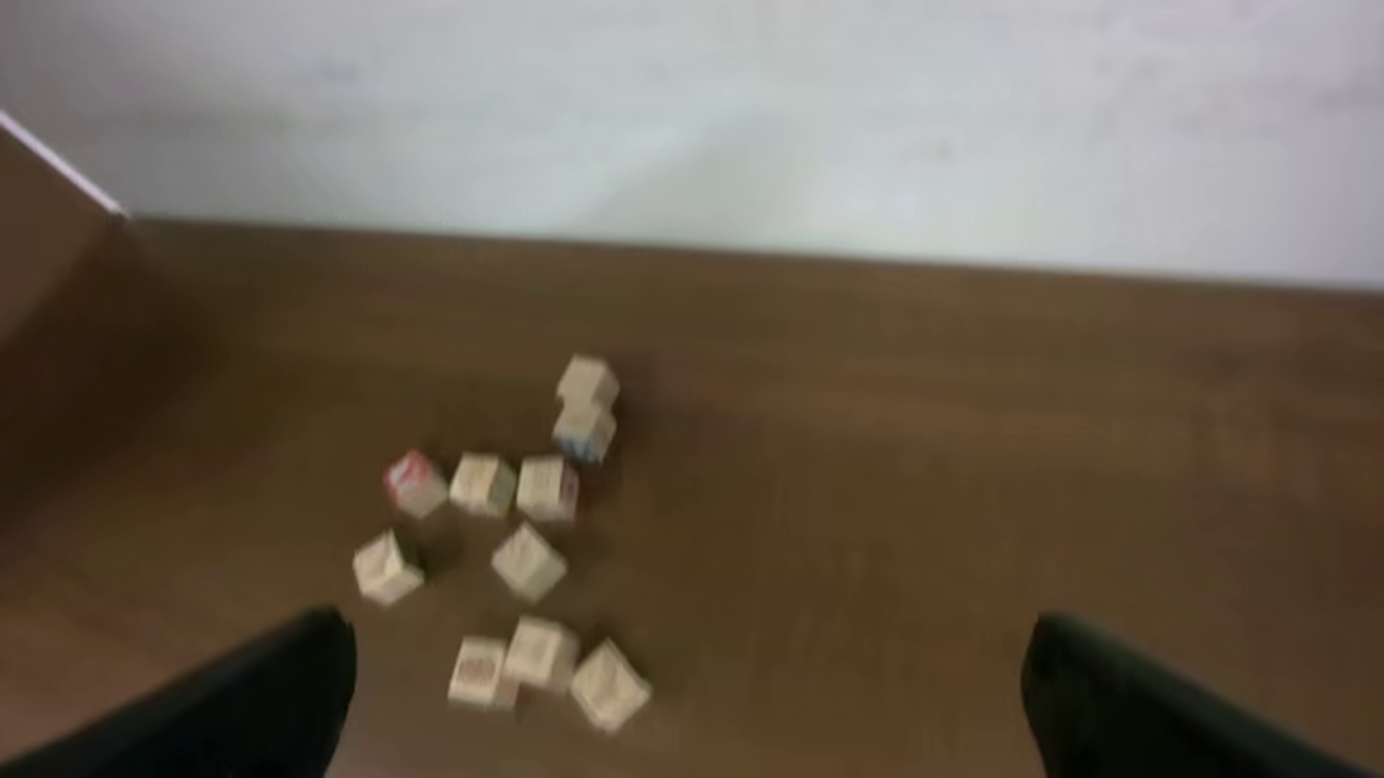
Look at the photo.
Point to any blocks. Answer: column 509, row 567
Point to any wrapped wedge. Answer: not in the image
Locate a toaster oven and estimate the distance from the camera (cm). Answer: no toaster oven visible
